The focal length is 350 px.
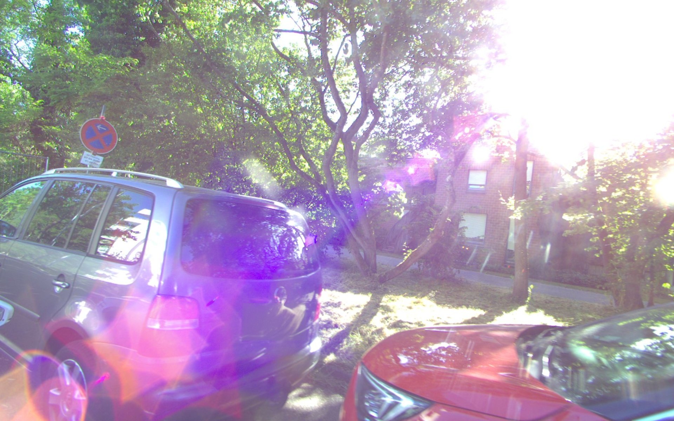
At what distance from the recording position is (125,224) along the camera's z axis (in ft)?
6.99

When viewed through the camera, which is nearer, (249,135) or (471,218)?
(249,135)

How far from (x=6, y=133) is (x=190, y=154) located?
862 cm

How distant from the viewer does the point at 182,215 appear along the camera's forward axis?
6.37 feet

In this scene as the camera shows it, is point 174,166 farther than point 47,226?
Yes

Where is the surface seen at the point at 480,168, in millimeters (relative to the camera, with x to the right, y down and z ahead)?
(7558, -2653, 18483)

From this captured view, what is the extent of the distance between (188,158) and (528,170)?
8067 mm

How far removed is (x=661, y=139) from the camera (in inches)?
131

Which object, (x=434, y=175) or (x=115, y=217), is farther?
(x=434, y=175)

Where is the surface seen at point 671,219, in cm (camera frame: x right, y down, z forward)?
(759, -1, 790)

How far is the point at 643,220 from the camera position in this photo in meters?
7.97

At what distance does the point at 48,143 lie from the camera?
12.5 meters

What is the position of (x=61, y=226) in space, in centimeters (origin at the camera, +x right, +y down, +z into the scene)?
(-181, 4, 227)

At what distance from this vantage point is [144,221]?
189 cm

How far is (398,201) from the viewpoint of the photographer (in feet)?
33.0

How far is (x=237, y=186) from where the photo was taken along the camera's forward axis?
767 cm

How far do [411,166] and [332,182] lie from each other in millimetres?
15693

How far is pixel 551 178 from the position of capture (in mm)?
16818

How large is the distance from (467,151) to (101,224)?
5494 mm

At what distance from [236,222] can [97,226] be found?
0.86m

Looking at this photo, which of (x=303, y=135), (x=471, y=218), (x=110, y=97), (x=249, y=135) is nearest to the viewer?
(x=110, y=97)

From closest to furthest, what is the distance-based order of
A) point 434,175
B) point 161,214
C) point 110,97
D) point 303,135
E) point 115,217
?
1. point 161,214
2. point 115,217
3. point 110,97
4. point 303,135
5. point 434,175

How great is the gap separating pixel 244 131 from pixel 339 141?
2.12 metres
